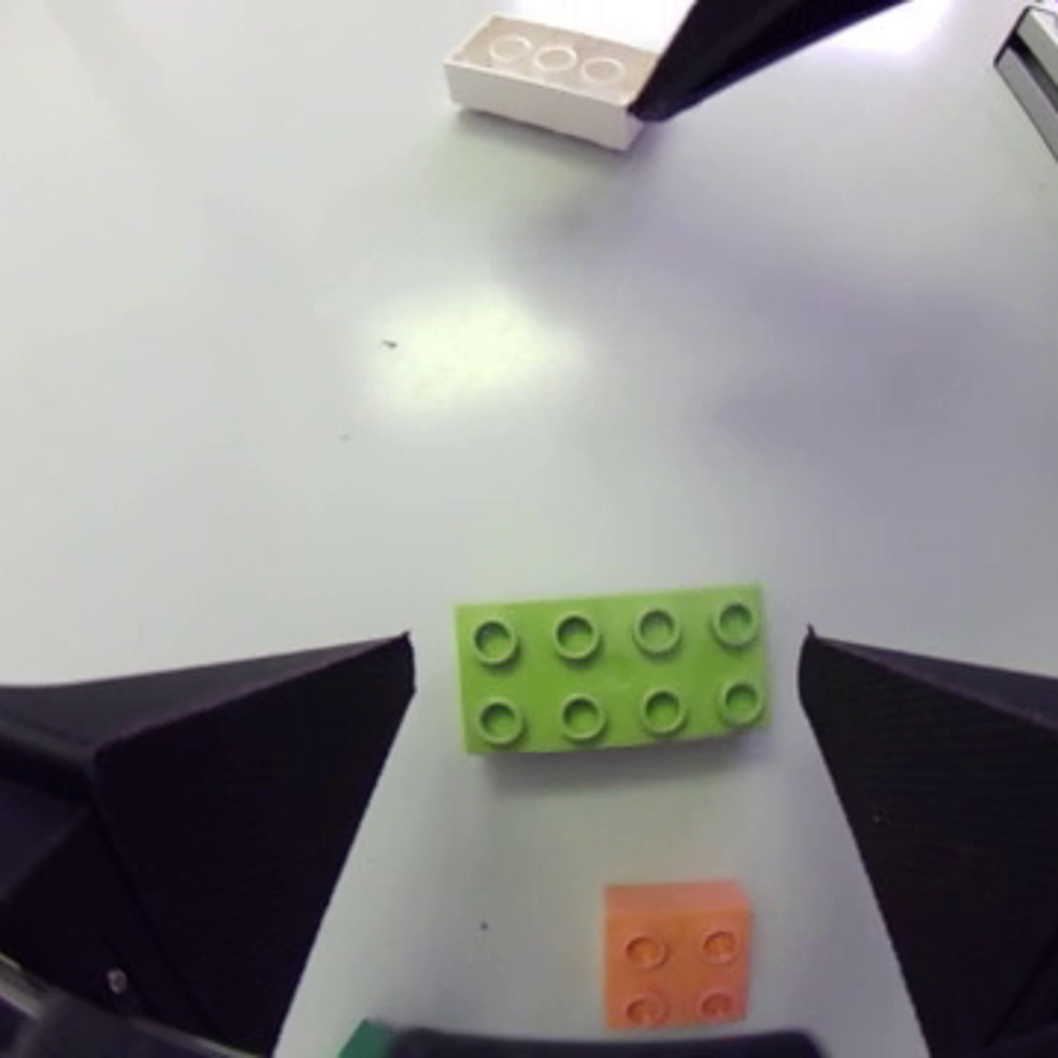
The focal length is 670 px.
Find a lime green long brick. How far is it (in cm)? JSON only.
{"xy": [609, 674], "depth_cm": 12.8}
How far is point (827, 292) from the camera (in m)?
0.179
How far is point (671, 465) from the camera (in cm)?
16.3
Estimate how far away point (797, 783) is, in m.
0.142
